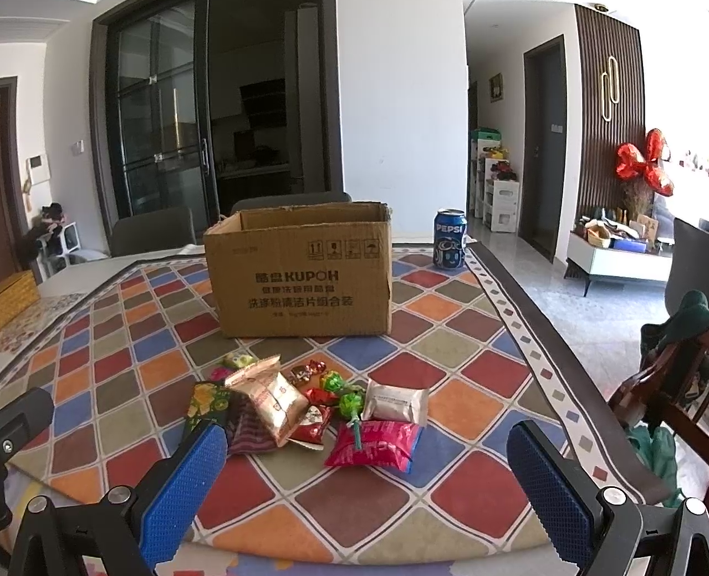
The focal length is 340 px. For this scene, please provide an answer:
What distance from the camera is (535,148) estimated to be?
3.002m

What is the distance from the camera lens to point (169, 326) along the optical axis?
0.498 metres

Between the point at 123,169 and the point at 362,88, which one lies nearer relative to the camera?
the point at 362,88

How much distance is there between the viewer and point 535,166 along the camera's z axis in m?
3.073

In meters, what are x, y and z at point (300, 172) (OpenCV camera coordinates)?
(-0.300, -0.645, 1.819)

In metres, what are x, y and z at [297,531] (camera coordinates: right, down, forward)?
(-0.043, 0.172, 0.196)

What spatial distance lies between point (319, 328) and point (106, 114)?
2199mm

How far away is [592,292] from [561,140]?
4.596ft

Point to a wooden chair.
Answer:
(689, 430)

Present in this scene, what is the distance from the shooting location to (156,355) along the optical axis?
42.3cm

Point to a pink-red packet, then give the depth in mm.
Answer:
(376, 443), 248 mm

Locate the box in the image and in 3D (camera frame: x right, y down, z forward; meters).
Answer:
(304, 271), at (-0.059, -0.019, 0.401)

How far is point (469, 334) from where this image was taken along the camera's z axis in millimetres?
434

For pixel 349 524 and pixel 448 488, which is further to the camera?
pixel 448 488

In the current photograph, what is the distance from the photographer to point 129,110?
1551 mm

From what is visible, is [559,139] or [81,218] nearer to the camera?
[81,218]

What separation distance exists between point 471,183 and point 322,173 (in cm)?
284.5

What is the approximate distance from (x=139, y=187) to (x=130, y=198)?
108 mm

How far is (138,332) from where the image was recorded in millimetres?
486

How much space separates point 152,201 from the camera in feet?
5.923

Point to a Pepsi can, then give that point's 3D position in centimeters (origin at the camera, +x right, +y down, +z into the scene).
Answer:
(449, 239), at (17.6, -9.1, 61.6)
